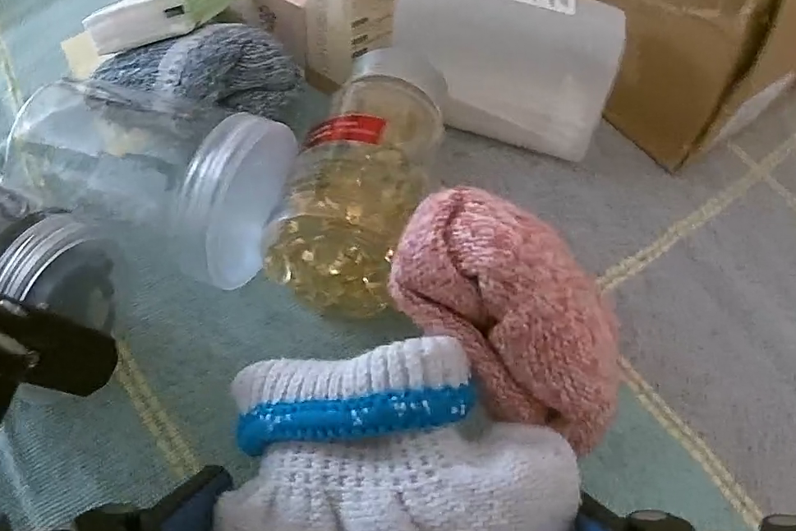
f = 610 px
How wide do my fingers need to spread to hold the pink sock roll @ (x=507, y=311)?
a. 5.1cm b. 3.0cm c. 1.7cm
b.

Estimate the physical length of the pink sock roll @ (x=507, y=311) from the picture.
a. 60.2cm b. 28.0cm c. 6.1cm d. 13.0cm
c.

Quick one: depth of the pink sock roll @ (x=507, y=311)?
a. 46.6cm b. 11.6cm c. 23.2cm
b.

